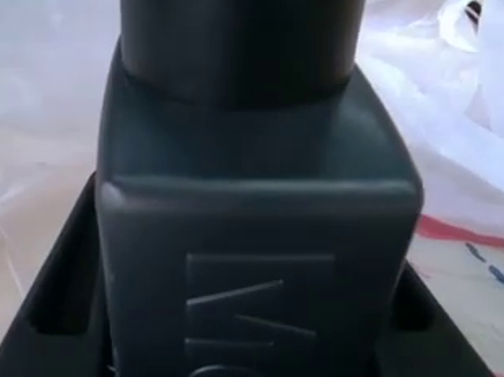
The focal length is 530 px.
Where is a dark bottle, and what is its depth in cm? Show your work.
Position in the image: (261, 185)
Opposite edges: (98, 171), (415, 171)
Size in the image = 415 - 98 = 317 px
Actual size: about 3.5 cm
Distance = focal length * actual size / size in the image = 530 * 3.5 / 317 = 5.9 cm
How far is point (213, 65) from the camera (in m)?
0.063
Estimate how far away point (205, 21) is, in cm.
6.0
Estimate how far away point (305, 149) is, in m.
0.061
